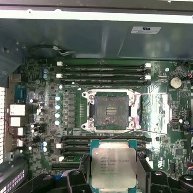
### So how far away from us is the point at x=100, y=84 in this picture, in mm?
279 mm, roughly.

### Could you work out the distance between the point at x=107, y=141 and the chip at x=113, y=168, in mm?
roughly 25 mm

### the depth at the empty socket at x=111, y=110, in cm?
About 28 cm.

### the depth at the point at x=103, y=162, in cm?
Depth: 15 cm.

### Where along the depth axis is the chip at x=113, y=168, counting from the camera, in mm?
Its depth is about 150 mm.

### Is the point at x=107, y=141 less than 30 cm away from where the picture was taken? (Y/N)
Y.

